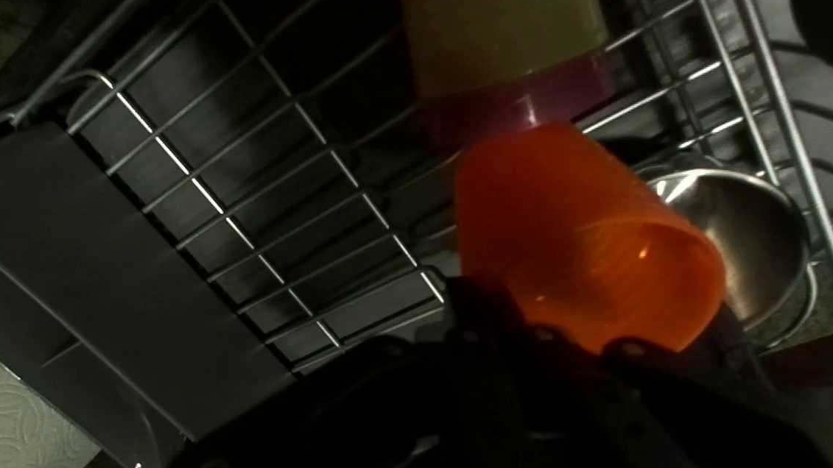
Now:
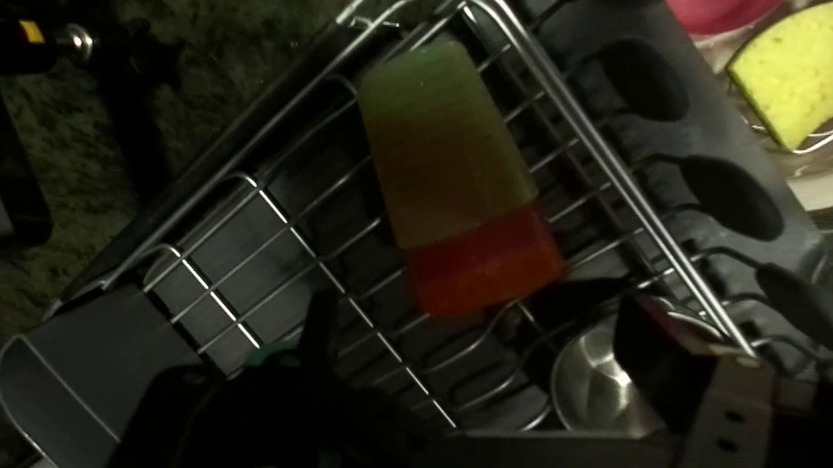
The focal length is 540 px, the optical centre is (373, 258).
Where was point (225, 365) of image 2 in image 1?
[175, 228]
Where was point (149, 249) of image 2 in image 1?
[71, 74]
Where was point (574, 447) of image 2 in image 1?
on the gripper
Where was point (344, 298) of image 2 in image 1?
[324, 150]
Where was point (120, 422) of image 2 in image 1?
[52, 294]
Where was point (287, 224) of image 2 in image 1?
[254, 49]
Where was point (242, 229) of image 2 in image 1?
[193, 56]
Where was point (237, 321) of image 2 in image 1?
[190, 175]
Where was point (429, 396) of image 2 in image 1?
[417, 268]
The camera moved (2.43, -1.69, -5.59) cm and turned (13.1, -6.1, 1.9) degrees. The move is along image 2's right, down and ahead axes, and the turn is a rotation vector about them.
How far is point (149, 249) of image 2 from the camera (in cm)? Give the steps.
Same point in image 1: (71, 74)
Lens distortion: small
Corrected for the turn = (71, 74) rotated by (-13.1, 6.1, -1.9) degrees = (151, 218)
Shift in y = 218 − 249 = -31 px
Pixels from centre = 218 − 258 = -40 px
Depth = (focal length × move down − pixels from centre × move ahead) ÷ shift = (540 × (-1.69) − (-40) × (-5.59)) ÷ (-31) = (-912.6 − 223.6) ÷ (-31) = -1136.2 ÷ (-31) = 36.7 cm
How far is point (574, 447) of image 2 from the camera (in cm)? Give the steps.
Same point in image 1: it moves with the camera, so can't triangulate
Estimated depth ≈ 9.3 cm
